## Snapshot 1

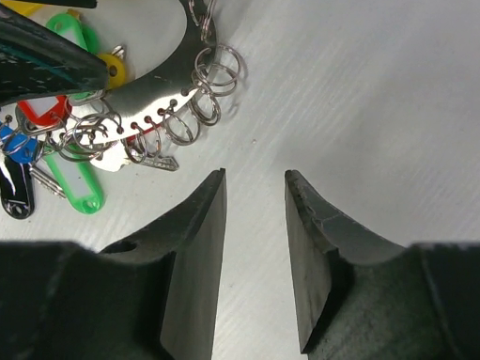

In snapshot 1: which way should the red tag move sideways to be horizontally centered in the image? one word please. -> Right
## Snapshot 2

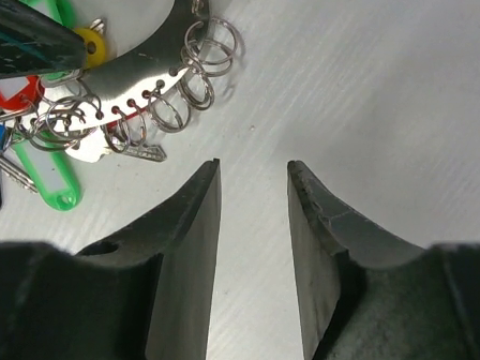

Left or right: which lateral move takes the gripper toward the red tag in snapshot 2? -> Left
